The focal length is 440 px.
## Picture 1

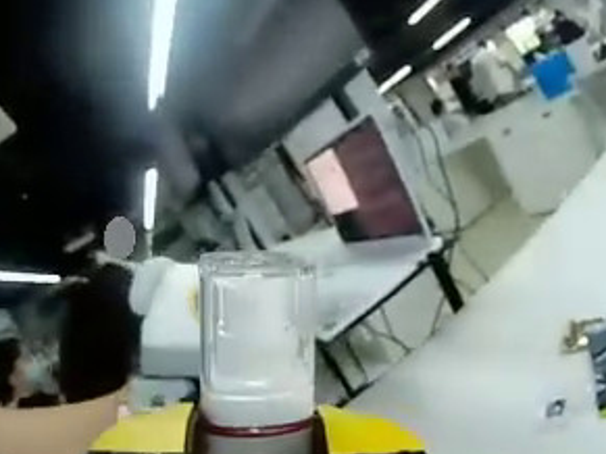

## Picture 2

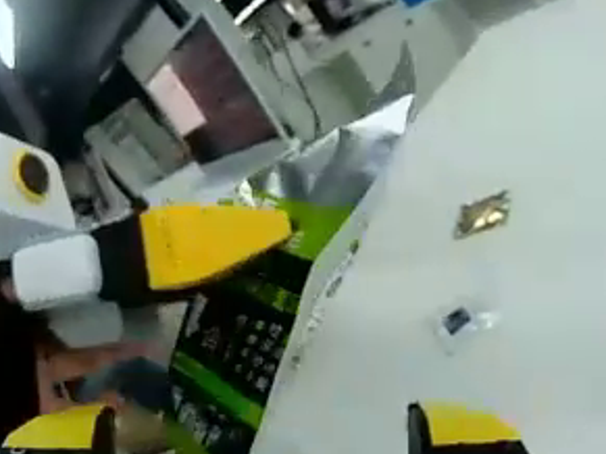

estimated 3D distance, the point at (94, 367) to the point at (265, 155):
0.5 meters
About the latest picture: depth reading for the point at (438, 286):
0.4 meters
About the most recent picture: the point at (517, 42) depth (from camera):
0.8 meters
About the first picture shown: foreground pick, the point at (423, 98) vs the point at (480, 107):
the point at (480, 107)
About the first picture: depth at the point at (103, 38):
2.4 meters
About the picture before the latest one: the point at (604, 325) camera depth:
0.4 meters
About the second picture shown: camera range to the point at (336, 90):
3.6 meters
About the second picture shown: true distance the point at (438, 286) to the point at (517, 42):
0.7 meters
